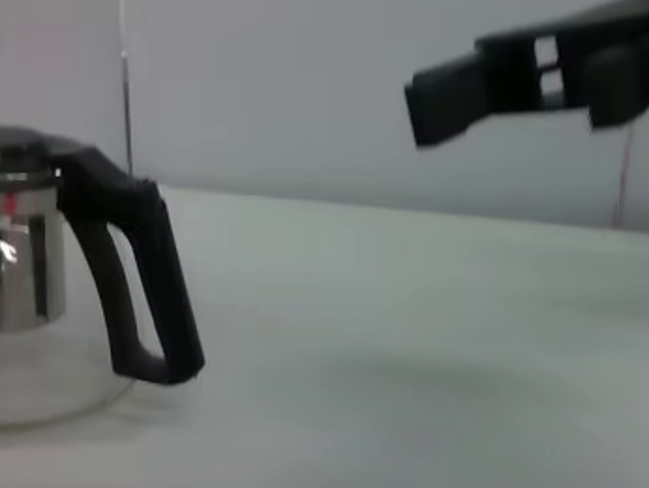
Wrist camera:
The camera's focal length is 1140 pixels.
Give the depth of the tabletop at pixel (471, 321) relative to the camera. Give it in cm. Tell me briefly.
64.6 centimeters.
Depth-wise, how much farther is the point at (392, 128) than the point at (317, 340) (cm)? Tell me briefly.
It's 26.9 centimeters deeper.
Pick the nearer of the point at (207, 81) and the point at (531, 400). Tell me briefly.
The point at (531, 400) is closer.
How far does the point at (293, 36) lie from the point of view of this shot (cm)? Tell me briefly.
Estimated at 88.6 centimeters.
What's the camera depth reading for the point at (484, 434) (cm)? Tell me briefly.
About 50.9 centimeters.
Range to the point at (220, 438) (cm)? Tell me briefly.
About 50.3 centimeters from the camera.
